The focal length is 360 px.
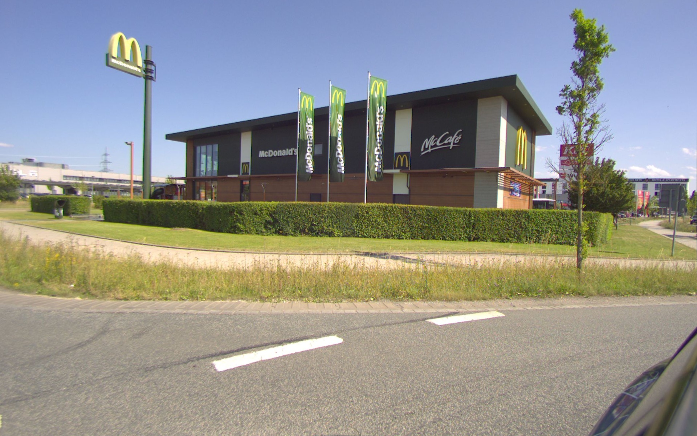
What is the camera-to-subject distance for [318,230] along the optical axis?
1707 centimetres

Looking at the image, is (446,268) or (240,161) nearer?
(446,268)

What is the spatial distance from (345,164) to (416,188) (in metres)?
6.91

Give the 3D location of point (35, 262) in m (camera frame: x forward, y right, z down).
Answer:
(8.77, -7.52, 1.13)

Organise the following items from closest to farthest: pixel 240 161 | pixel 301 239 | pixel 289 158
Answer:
pixel 301 239 < pixel 289 158 < pixel 240 161

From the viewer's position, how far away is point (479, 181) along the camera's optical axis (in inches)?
951

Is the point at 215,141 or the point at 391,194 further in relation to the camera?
the point at 215,141

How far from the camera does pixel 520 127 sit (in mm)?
27556

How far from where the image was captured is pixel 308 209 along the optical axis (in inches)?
659

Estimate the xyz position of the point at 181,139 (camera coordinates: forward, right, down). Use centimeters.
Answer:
(4547, -2049, -905)

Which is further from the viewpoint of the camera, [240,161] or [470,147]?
[240,161]

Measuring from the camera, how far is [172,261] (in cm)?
848

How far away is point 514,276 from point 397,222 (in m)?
9.63

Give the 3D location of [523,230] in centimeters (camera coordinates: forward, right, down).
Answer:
(1753, 873, 78)

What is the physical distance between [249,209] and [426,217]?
27.3ft

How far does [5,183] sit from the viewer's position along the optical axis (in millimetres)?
48473

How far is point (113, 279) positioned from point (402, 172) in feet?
75.2

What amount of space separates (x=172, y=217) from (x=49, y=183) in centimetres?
8138

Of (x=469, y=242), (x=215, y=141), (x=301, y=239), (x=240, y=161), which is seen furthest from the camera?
(x=215, y=141)

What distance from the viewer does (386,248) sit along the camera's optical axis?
12.7m

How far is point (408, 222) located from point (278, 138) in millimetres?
22056

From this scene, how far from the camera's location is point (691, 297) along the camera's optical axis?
7059 millimetres

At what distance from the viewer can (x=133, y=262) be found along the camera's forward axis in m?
8.18
